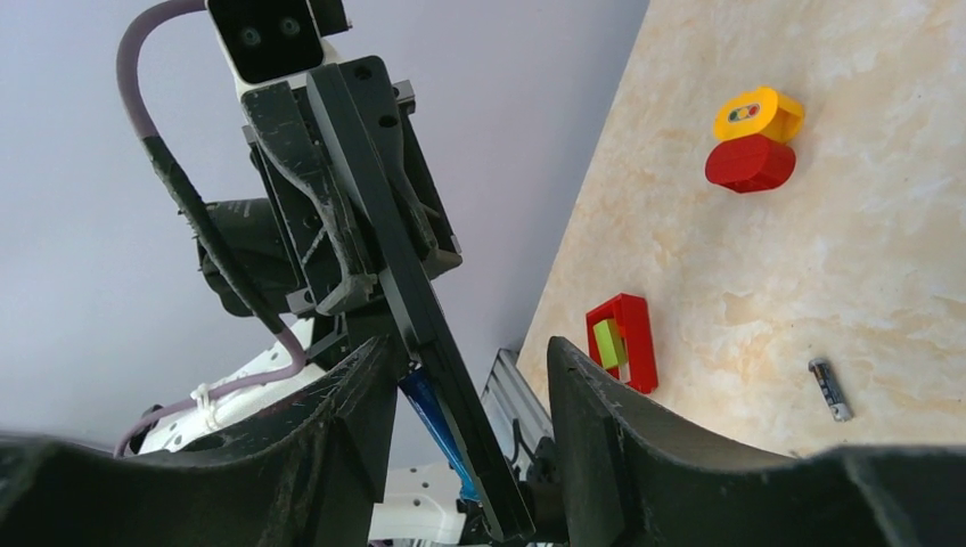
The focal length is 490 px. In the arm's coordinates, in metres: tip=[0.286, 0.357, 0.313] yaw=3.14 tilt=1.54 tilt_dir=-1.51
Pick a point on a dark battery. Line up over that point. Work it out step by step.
Dark battery: pixel (819, 367)
Where the gripper would land: (470, 344)
Gap right in the image ≈ -0.055 m, after correcting for the viewing angle (in raw pixels, the point is right of the landing spot)
Gap up in the image ≈ 0.076 m, after correcting for the viewing angle (in raw pixels, the point is below the landing spot)
Image right, in the arm's axes = (cos(yaw), sin(yaw)) = (cos(3.14), sin(3.14)) = (-1.000, 0.002)
Image up, in the arm's axes = (-sin(yaw), cos(yaw)) = (-0.002, -1.000)
Move = gap right · image right + gap up · image up = -0.055 · (-1.000, 0.002) + 0.076 · (-0.002, -1.000) = (0.055, -0.076) m
New position = tip + move = (0.286, 0.357) + (0.055, -0.076) = (0.341, 0.281) m
Length of the move = √(0.055² + (-0.076)²) = 0.094 m
Lined up before moving (within 0.02 m)? 0.094 ≥ 0.02, so no
